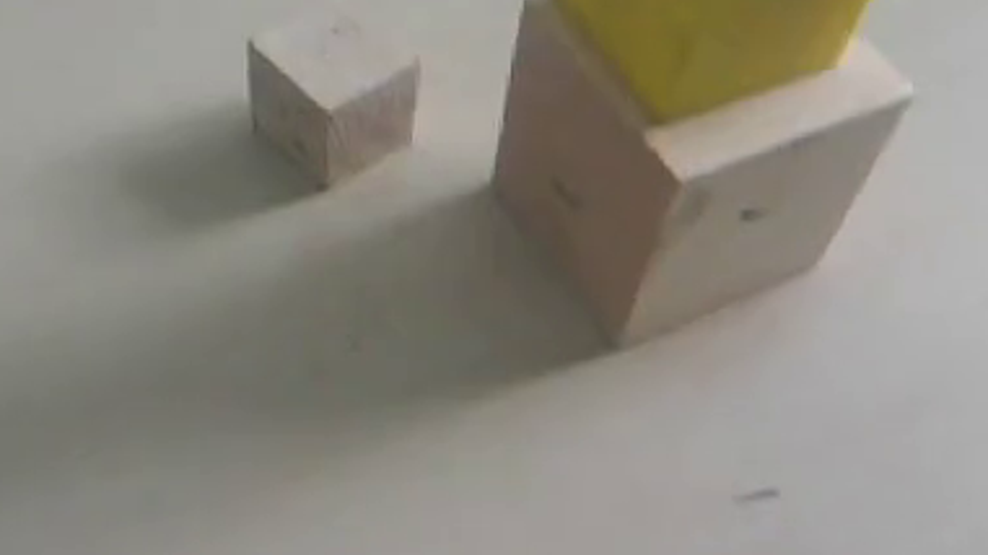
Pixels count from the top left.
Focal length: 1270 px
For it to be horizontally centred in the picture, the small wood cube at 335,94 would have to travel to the right.
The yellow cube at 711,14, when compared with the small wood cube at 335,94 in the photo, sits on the right.
